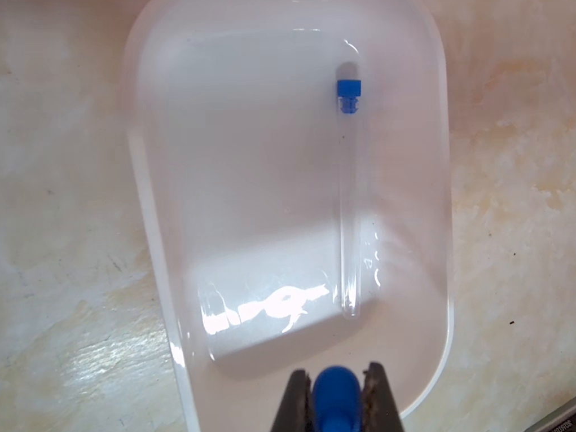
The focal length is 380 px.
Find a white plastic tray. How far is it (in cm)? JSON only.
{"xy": [243, 38], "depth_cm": 22.2}
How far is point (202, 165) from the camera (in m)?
0.22
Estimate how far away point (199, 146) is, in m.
0.22
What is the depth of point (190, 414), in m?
0.18
